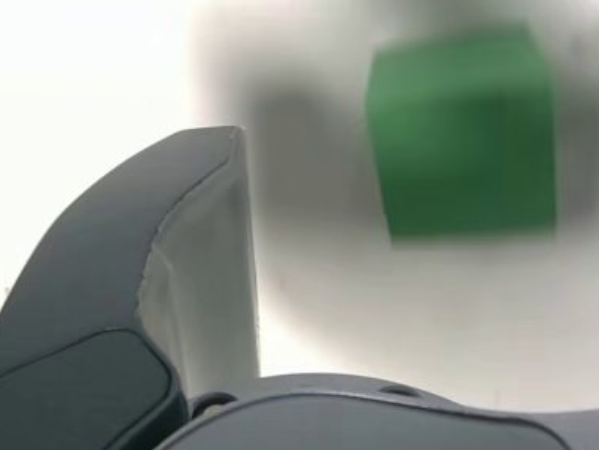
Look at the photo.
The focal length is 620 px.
Question: Next, the distance between the surface at 269,306 and the surface at 562,228. Report lengths in metres. Number only.
Answer: 0.105

Question: The surface at 154,51 from the surface at 55,332, distance? Report lengths in metres. Number only.
Answer: 0.131

Question: Which lies at the greater depth: the surface at 562,228 or the surface at 357,339?
Answer: surface at 357,339

Question: What is the range offset of the surface at 318,228 behind the surface at 55,332? Report lengths in metres. Number only.
Answer: 0.140

Question: How much distance lies between the surface at 357,339 and the surface at 580,313, point to point? Report lengths in metres. Number only.
Answer: 0.077

Question: What distance is the surface at 269,306 from the camera at? Report lengths in metres. Number only.
Answer: 0.238

Question: Which has more distance from the camera: the surface at 154,51 or the surface at 580,313?
Answer: surface at 580,313

